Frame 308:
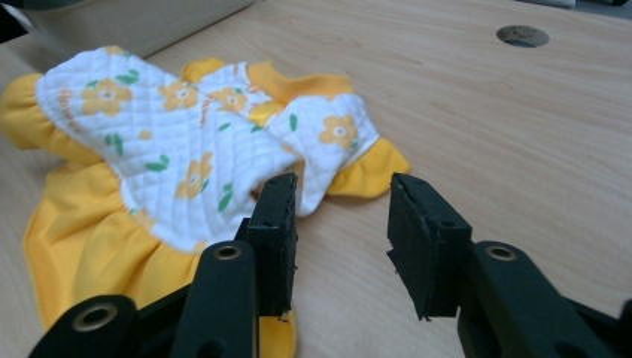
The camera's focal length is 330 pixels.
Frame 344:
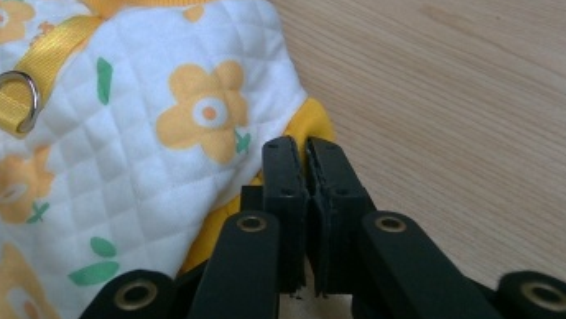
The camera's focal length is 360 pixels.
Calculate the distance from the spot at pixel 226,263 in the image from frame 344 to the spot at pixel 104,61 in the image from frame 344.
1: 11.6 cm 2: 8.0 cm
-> 2
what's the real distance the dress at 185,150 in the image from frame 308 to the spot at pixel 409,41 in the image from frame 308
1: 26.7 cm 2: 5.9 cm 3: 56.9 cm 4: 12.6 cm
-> 1
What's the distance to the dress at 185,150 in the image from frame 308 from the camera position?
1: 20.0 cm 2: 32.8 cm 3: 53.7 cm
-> 1
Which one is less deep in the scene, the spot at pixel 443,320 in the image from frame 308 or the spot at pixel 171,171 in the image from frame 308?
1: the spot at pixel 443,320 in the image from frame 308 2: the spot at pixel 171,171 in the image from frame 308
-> 1
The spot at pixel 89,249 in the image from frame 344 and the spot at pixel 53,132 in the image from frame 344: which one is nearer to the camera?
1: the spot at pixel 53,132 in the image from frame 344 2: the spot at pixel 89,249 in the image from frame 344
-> 2
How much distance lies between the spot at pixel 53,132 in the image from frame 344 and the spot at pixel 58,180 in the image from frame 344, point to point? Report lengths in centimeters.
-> 1.6 cm
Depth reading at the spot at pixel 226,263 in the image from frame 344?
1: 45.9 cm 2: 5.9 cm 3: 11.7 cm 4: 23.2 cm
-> 2
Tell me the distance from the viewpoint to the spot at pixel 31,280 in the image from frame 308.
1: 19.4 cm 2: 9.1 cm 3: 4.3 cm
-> 1
